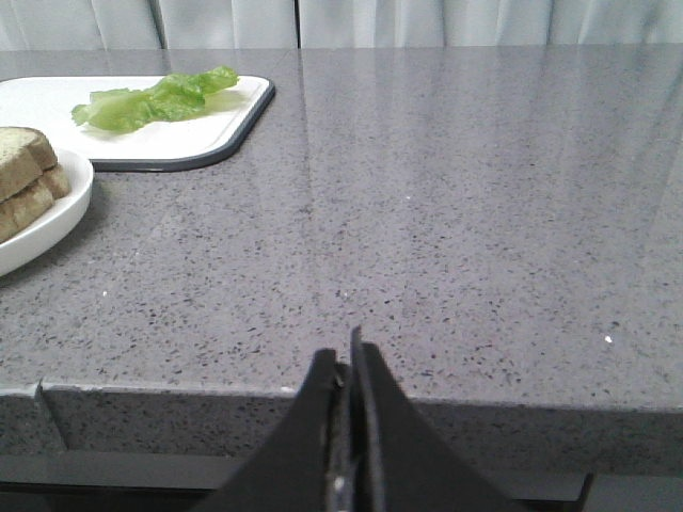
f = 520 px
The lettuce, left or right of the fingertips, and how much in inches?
left 7.1 in
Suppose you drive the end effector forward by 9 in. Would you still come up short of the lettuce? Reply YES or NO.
YES
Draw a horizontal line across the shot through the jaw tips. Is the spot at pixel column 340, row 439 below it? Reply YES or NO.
YES
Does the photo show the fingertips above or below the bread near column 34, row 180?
below
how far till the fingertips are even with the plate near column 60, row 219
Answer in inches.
about 6.4 in
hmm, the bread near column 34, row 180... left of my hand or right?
left
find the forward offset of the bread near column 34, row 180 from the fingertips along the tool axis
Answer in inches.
about 7.8 in
